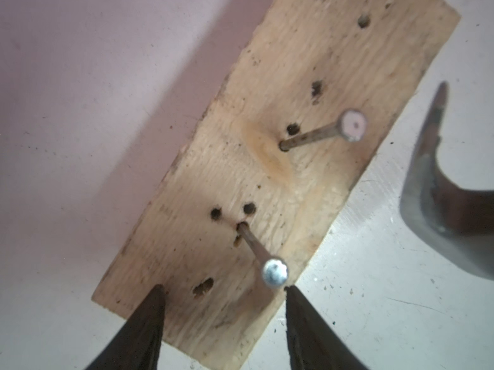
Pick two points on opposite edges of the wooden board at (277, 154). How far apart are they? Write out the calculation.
True span: about 7.8 cm
Edges: (206, 110), (346, 197)
Apparent span = sqrt((346 - 206)^2 + (197 - 110)^2) = 165 px
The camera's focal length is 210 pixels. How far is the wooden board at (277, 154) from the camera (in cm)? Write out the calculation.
Distance from the camera = focal length * true span / apparent span = 210 * 7.8 / 165 = 9.9 cm
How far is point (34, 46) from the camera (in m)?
0.120
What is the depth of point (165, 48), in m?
0.126
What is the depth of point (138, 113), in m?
0.127
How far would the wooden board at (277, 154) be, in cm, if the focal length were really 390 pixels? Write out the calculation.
Distance from the camera = focal length * true span / apparent span = 390 * 7.8 / 165 = 18.4 cm
